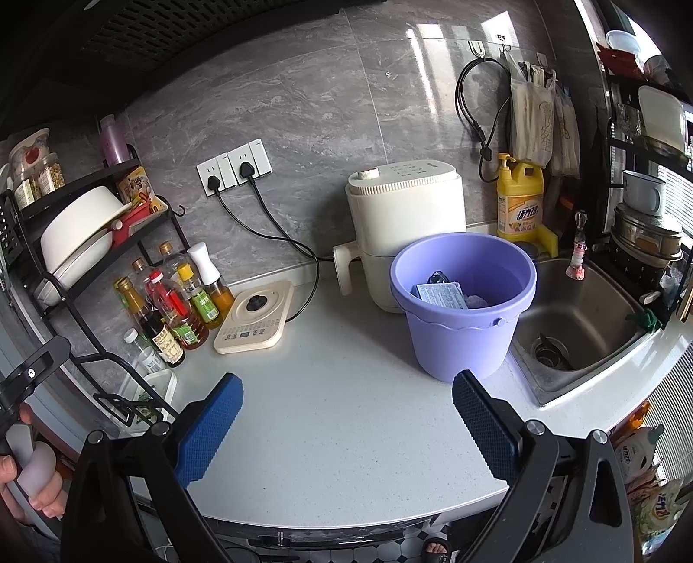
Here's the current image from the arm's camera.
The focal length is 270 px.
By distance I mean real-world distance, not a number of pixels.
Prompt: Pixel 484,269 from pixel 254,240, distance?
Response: Around 0.534 meters, point to point.

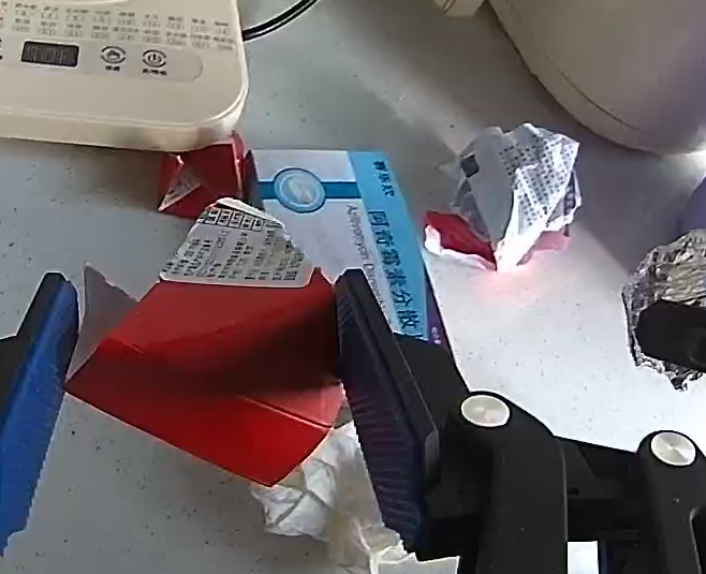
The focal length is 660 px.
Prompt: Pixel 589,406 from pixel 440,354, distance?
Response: Around 0.219 meters, point to point.

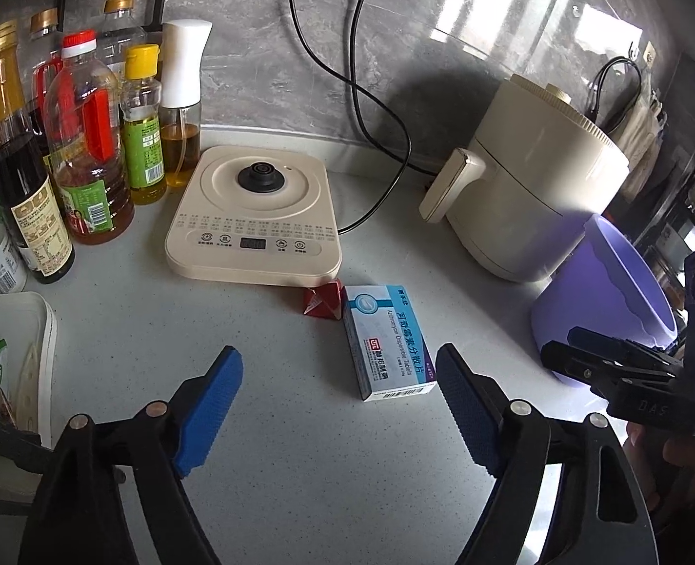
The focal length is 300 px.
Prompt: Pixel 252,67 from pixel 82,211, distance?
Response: Around 0.266 meters, point to point.

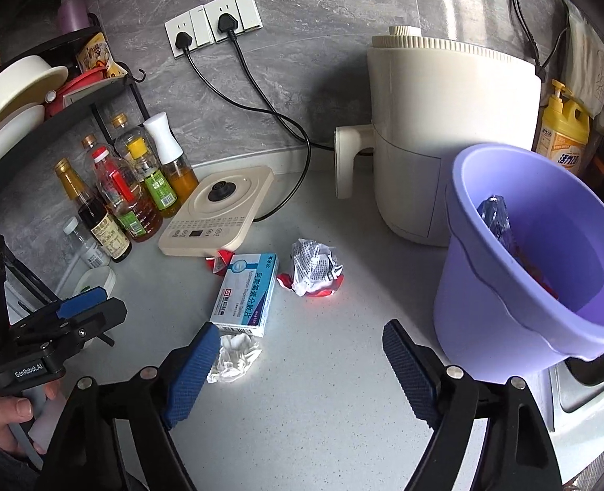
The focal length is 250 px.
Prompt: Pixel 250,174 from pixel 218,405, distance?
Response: Around 0.401 meters, point to point.

